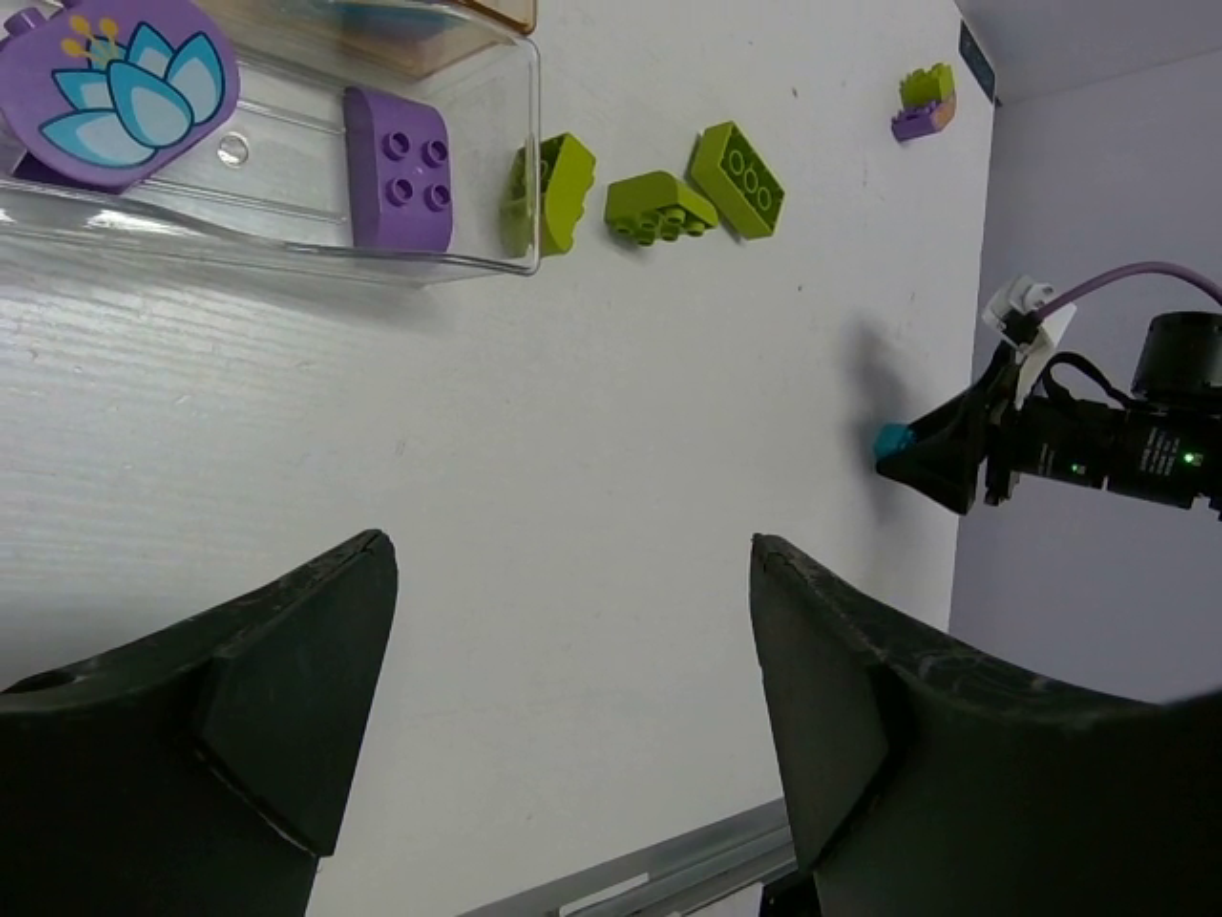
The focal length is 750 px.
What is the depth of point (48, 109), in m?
0.18
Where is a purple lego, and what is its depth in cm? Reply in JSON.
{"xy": [396, 134], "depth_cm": 26.6}
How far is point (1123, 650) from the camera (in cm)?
69.9
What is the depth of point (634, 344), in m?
0.40
